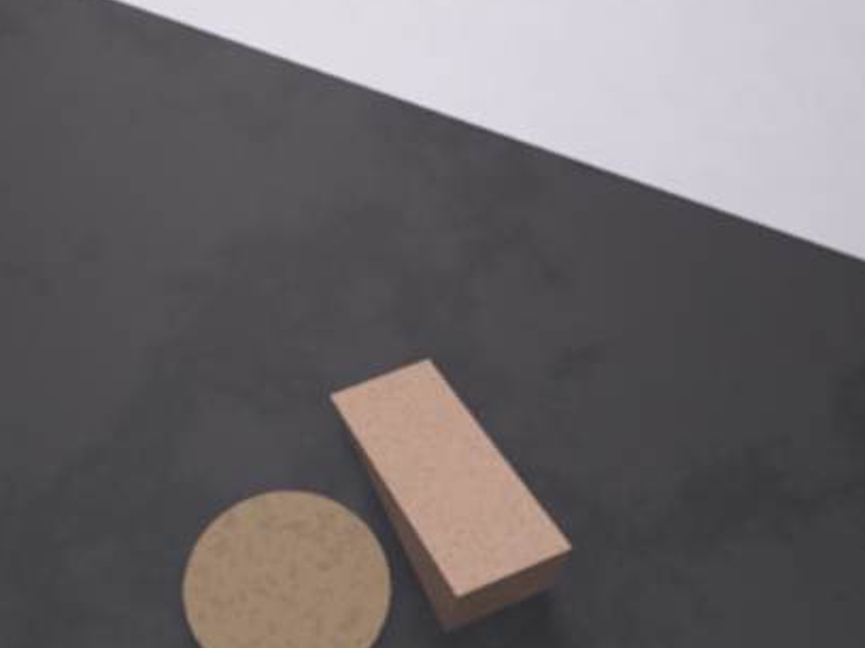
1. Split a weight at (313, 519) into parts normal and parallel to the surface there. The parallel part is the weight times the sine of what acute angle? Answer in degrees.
0 deg
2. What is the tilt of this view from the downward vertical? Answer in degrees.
32 deg
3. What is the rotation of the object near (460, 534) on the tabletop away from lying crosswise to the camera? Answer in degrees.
64 deg
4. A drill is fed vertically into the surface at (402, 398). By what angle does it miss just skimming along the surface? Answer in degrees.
69 deg
